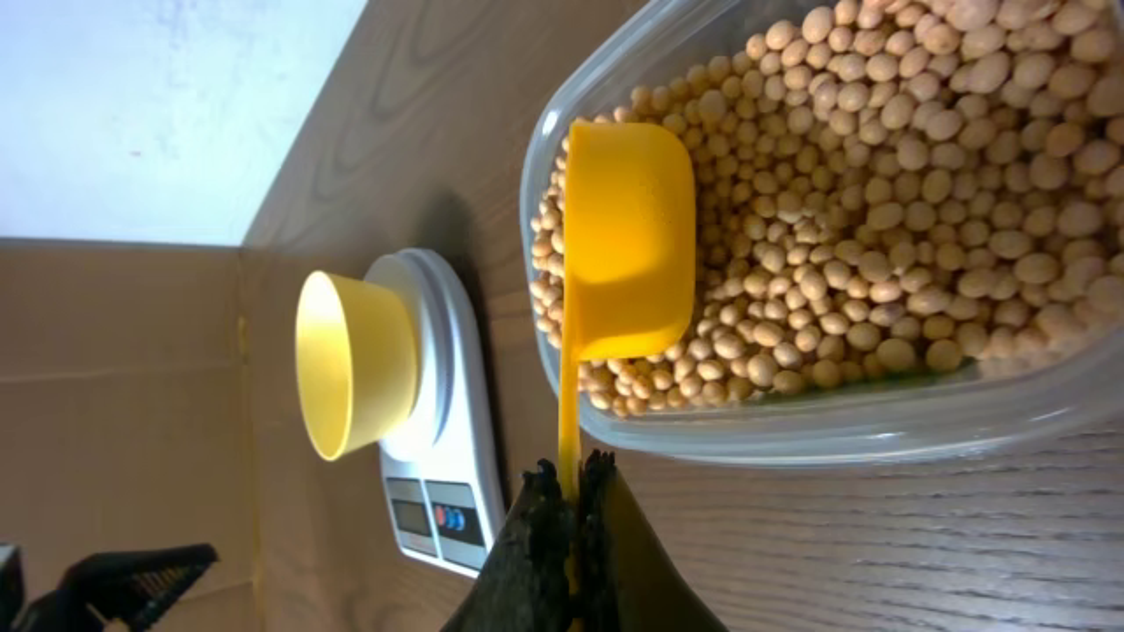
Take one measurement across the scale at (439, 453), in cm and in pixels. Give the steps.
True size ≈ 21.5 cm
Edges: (407, 249), (454, 571)
Apparent size = √((454 - 407)² + (571 - 249)²) = 325 px
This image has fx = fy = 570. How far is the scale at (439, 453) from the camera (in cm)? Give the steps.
Depth = focal length × true size / apparent size = 570 × 21.5 / 325 = 37.7 cm
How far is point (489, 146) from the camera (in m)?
0.355
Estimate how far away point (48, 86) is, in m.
0.571
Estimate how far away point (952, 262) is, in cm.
12.2
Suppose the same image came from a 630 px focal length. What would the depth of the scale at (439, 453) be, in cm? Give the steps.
Depth = focal length × true size / apparent size = 630 × 21.5 / 325 = 41.7 cm
